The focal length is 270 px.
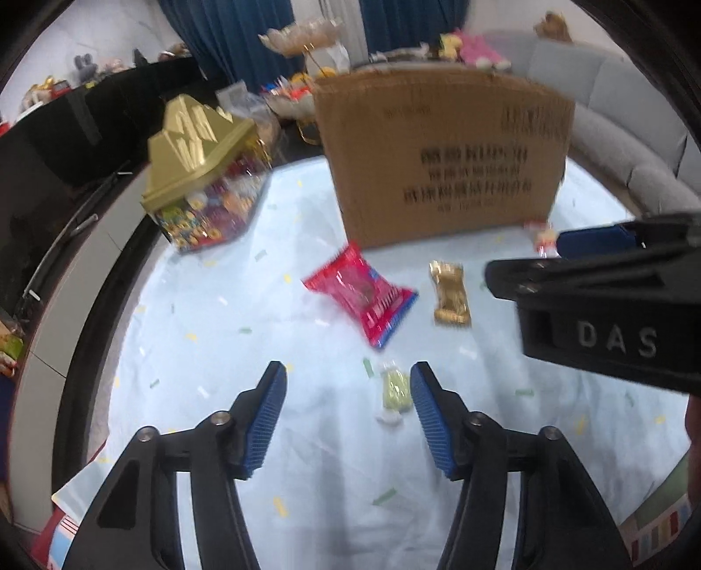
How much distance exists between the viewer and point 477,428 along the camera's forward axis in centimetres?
7.0

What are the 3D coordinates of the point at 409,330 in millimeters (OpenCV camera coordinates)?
(46, 24, 193)

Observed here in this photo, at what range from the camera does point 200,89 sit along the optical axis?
132.5cm

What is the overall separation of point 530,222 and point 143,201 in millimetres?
445

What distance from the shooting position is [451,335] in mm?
184

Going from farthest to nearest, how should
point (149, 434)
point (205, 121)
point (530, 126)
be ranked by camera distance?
point (205, 121), point (530, 126), point (149, 434)

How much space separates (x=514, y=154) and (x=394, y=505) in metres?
0.272

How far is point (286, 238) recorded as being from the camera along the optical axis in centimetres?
28.6

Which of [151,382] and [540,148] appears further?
[151,382]

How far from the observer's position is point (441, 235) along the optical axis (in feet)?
0.807

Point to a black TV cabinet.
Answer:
(65, 145)

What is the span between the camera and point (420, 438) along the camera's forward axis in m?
0.146

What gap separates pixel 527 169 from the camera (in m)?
0.182

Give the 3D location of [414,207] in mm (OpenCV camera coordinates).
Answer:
(56, -76, 212)

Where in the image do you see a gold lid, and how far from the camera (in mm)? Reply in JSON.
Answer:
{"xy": [197, 166], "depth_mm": 232}

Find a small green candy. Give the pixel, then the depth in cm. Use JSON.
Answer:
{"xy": [396, 390], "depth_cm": 16.1}

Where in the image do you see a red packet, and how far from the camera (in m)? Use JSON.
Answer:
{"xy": [363, 298], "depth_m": 0.189}

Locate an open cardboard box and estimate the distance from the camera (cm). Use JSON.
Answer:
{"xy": [443, 148], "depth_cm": 17.0}

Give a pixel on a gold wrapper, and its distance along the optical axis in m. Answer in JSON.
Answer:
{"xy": [450, 293], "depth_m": 0.196}

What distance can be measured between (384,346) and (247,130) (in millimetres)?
348

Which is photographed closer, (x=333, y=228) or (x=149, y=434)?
(x=149, y=434)

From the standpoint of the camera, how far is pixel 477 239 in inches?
9.30

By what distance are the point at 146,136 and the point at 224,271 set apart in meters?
1.657
